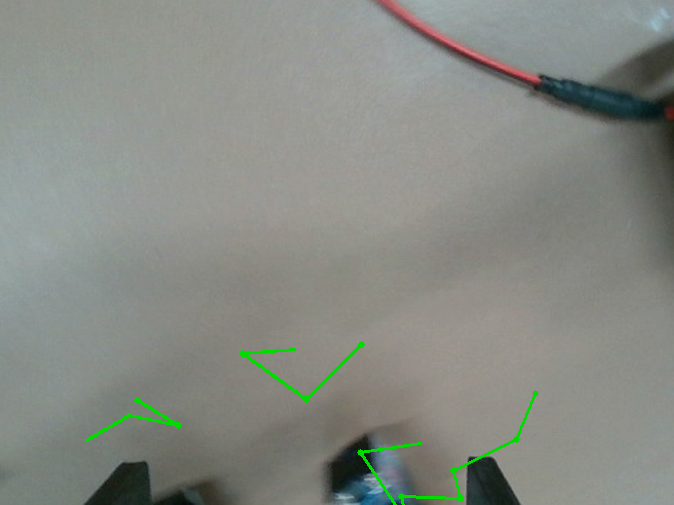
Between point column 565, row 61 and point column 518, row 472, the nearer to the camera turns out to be point column 565, row 61.
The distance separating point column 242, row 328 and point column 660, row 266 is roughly 8 in.
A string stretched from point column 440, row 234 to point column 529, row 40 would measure 4 in.
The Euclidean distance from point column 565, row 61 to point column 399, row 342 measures 6 in.
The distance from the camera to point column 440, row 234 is 10 in.
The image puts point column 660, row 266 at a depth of 10 in.
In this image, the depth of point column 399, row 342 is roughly 10 in.
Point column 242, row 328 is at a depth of 10 in.
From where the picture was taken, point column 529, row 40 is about 9 in away.
